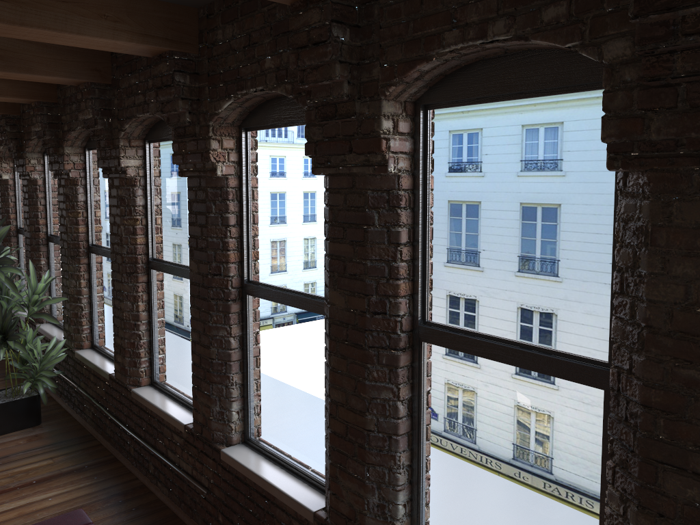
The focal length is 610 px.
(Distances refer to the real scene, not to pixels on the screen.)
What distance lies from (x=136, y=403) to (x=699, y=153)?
4448mm

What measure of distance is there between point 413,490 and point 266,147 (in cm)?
202

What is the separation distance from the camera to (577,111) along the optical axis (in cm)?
209

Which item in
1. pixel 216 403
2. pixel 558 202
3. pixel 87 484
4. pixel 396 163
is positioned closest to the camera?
pixel 558 202

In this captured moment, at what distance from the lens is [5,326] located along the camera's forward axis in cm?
557

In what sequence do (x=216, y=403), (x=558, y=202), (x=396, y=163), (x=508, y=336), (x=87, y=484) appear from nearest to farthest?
(x=558, y=202) → (x=508, y=336) → (x=396, y=163) → (x=216, y=403) → (x=87, y=484)

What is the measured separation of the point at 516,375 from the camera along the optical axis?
2.31 m

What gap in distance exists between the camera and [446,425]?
102 inches

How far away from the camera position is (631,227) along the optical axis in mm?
1816

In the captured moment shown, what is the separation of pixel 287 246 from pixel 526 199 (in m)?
1.58

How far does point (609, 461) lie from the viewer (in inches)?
77.1

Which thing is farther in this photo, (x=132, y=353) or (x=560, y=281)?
(x=132, y=353)

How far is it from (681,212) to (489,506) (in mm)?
1438

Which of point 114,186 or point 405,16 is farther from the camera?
point 114,186

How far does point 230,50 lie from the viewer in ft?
11.0

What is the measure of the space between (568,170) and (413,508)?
5.47 ft

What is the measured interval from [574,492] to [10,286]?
16.9 feet

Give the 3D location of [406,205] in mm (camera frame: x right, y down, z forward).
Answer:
(244, -126, 2617)

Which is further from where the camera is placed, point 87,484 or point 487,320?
point 87,484

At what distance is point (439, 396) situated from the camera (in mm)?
2612

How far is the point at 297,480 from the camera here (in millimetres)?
3401

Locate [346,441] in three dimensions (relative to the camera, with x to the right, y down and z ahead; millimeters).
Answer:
(-18, 971, 2843)

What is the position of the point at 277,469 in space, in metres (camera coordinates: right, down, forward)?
(-0.42, 1.37, 3.53)
